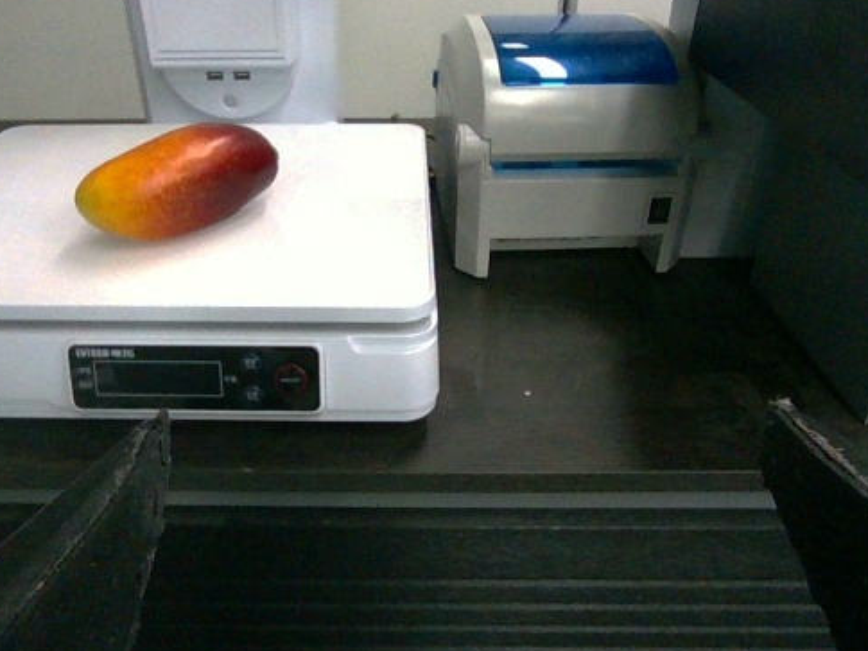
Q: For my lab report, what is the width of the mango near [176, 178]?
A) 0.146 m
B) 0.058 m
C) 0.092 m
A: B)
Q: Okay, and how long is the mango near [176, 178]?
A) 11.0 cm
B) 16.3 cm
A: A)
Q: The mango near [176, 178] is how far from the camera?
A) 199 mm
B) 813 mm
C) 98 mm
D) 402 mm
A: D)
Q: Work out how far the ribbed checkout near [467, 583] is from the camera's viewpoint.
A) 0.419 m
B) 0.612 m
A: A)
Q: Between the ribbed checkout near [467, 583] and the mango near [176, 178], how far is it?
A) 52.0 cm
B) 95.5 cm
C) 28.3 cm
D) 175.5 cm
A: C)
